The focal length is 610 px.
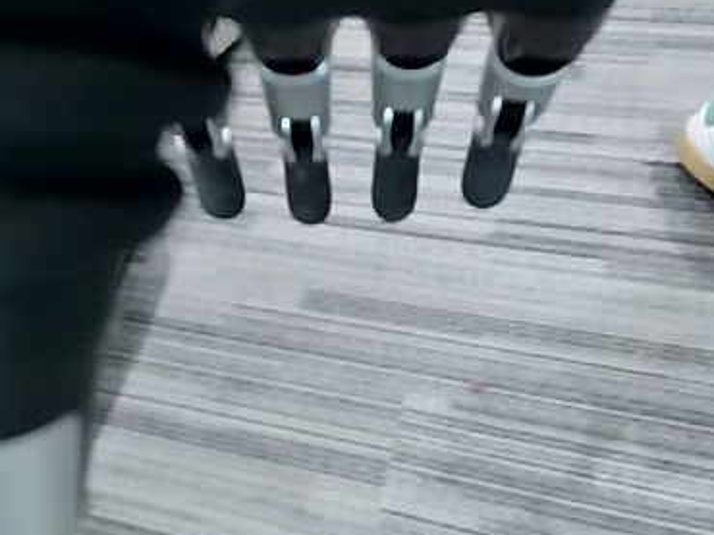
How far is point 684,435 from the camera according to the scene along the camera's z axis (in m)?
0.56

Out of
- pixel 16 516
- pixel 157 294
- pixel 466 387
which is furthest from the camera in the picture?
pixel 157 294

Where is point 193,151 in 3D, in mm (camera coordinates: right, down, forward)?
(-41, -29, 157)

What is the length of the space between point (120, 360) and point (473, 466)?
415 mm

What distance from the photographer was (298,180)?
0.17 metres

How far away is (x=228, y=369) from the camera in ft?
2.20

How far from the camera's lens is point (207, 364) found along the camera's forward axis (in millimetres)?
680

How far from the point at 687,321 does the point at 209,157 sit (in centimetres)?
59.7

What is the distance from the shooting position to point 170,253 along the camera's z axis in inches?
29.93

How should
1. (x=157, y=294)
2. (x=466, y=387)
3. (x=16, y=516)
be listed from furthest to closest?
(x=157, y=294)
(x=466, y=387)
(x=16, y=516)

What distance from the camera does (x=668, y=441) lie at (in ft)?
1.85

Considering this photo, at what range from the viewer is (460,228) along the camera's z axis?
0.71 metres

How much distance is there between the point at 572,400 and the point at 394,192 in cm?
48.6

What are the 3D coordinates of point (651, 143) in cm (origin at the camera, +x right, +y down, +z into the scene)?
(34.5, -14.3, 72.9)

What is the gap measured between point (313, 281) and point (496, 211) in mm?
229

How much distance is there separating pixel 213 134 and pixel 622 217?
63.1cm

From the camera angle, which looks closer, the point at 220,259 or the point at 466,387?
the point at 466,387

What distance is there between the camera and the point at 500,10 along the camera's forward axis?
0.08 metres

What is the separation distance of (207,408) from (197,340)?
0.274ft

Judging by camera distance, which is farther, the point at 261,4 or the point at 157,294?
the point at 157,294

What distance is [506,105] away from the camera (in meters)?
0.14

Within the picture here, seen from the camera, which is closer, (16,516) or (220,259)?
(16,516)

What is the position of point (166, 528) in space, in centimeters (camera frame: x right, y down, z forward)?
(-19.2, 26.3, 59.7)
